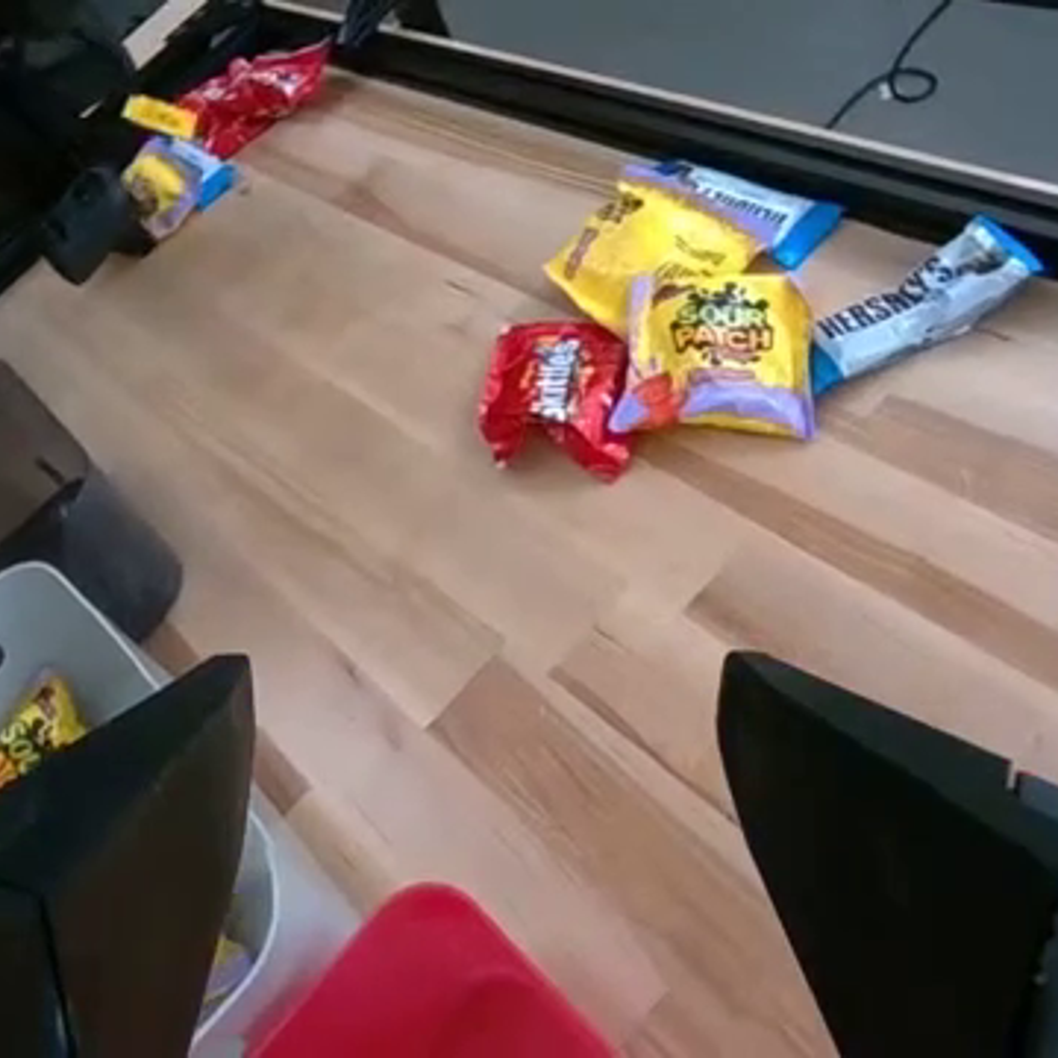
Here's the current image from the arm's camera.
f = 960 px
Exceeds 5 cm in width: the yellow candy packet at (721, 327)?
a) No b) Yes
b
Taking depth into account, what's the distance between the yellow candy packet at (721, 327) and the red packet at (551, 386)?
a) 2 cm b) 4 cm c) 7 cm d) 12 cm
c
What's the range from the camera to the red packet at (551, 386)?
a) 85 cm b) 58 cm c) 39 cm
c
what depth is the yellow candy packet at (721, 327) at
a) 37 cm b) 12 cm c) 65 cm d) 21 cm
a
